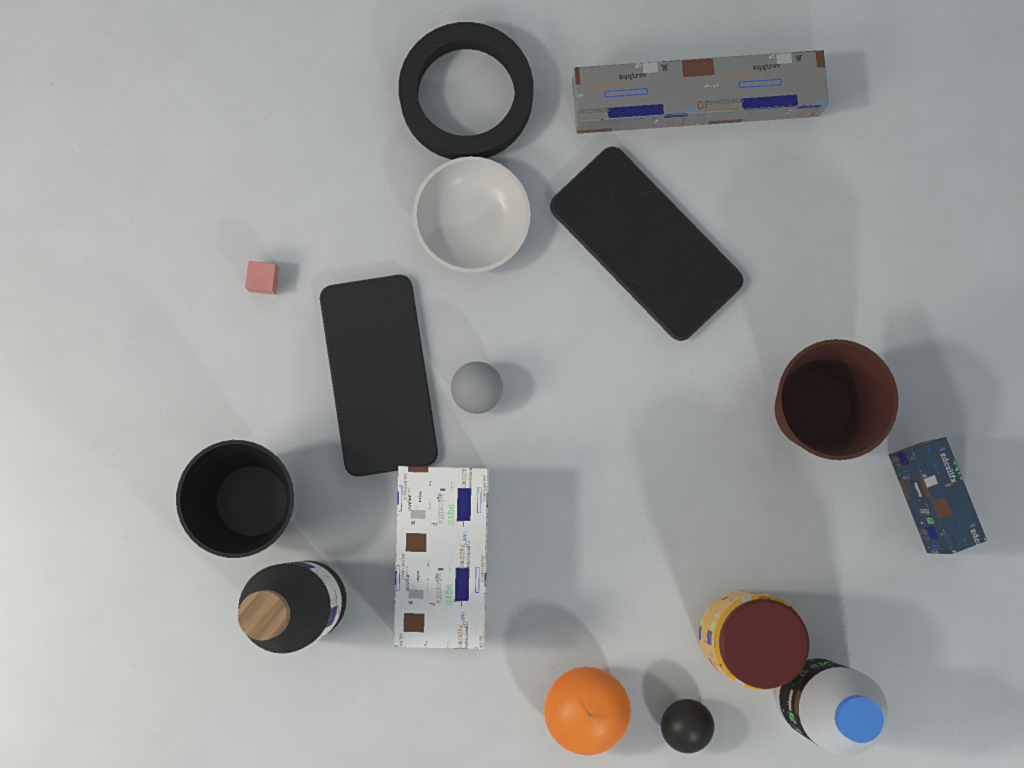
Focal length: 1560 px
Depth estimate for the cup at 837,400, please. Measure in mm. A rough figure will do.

1202 mm.

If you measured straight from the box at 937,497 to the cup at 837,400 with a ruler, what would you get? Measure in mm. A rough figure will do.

115 mm.

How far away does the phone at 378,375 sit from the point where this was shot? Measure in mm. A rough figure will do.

1196 mm.

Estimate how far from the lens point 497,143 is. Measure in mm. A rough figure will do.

1198 mm.

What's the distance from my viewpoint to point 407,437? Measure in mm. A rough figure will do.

1192 mm.

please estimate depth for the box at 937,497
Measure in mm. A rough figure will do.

1132 mm.

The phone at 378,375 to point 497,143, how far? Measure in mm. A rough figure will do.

201 mm.

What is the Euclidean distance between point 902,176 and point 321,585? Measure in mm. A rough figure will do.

555 mm.

